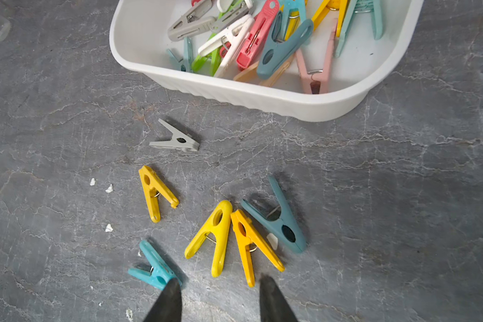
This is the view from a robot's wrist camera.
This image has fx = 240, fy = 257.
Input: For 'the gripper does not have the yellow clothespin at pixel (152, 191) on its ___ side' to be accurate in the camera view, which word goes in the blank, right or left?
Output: right
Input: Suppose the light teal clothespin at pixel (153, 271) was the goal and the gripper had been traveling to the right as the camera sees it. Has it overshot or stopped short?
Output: overshot
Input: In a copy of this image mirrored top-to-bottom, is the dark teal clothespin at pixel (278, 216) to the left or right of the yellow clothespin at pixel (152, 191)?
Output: right
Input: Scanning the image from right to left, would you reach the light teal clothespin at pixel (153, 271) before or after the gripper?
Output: after
